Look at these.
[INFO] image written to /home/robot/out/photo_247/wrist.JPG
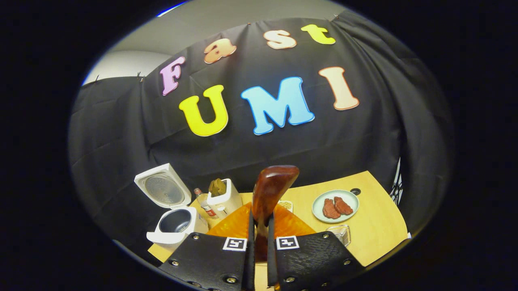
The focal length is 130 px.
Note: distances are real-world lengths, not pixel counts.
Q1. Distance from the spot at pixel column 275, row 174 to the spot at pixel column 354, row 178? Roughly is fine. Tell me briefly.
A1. About 68 centimetres.

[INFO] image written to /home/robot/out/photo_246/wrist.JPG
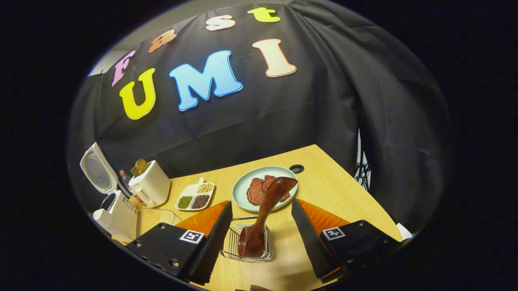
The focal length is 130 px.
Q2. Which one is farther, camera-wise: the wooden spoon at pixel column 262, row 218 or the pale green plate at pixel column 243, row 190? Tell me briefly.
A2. The pale green plate.

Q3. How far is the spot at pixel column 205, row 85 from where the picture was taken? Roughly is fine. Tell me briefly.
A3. 52 centimetres, roughly.

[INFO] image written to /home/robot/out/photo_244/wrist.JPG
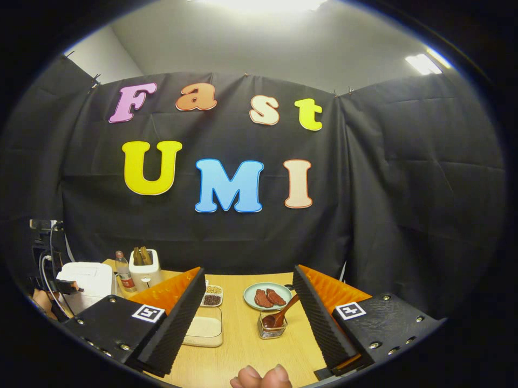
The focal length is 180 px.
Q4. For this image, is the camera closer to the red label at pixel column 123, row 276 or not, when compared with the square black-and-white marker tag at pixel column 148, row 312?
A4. no

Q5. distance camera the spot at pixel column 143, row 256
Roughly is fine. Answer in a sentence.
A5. The depth is 51 centimetres.

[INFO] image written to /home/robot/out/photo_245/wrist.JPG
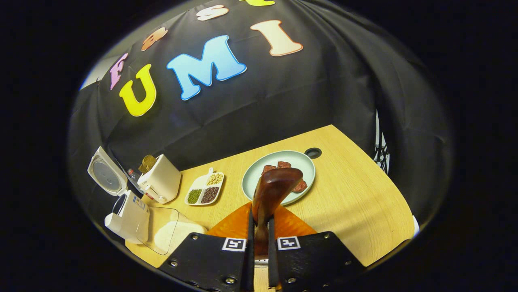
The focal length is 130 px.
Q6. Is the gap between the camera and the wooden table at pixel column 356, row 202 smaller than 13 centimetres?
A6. no

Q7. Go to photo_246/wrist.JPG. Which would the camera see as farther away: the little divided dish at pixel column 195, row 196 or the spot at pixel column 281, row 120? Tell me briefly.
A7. The spot at pixel column 281, row 120, by depth.

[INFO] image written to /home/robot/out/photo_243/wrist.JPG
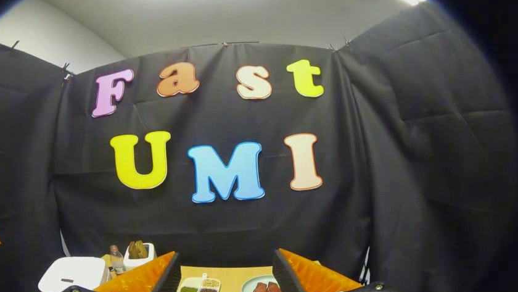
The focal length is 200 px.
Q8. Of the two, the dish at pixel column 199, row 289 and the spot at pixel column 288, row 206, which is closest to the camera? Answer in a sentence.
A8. It looks like the dish at pixel column 199, row 289 is nearer.

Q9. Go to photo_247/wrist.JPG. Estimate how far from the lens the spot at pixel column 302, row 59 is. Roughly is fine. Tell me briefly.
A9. 54 centimetres or so.

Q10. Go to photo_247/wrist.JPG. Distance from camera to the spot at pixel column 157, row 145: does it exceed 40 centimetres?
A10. yes

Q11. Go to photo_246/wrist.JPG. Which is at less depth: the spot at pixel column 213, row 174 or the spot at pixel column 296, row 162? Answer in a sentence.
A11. The spot at pixel column 296, row 162 is closer.

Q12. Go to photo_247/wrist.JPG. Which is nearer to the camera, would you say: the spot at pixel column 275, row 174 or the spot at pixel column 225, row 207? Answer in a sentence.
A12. I'd say the spot at pixel column 275, row 174.

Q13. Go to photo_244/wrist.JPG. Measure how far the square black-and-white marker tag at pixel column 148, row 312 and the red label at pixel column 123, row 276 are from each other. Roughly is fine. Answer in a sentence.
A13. The distance is about 65 centimetres.

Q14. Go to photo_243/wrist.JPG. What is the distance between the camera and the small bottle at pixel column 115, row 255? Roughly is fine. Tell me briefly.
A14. 47 centimetres, roughly.

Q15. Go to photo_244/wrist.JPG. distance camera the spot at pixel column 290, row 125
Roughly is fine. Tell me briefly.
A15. Estimated at 96 centimetres.

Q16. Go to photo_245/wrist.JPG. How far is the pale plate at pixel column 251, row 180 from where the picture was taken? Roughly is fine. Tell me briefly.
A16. Around 36 centimetres.

